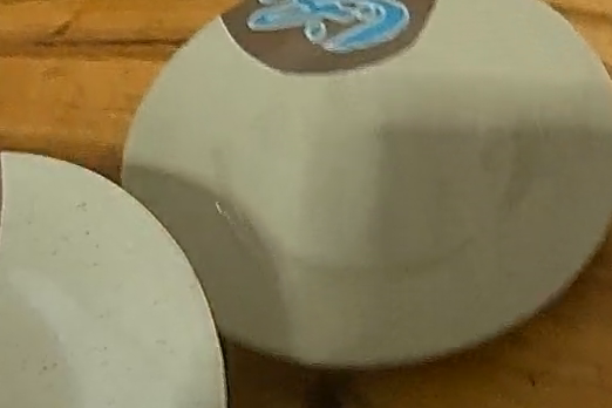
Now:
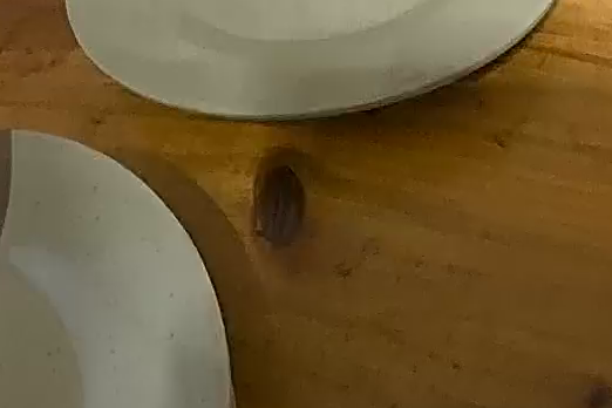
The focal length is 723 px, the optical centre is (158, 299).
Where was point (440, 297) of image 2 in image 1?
out of view
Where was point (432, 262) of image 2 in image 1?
out of view
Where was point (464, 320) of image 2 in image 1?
out of view
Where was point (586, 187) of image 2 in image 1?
out of view
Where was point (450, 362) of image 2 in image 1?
out of view
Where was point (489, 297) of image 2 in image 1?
out of view
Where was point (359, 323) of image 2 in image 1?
out of view
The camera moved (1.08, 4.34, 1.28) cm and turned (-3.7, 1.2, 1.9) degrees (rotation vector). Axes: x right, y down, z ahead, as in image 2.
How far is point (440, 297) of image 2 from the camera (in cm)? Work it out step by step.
In image 1: out of view, so can't triangulate
Depth by eye ~ 14.5 cm
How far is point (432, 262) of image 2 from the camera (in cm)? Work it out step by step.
In image 1: out of view, so can't triangulate
Depth by eye ~ 14.9 cm
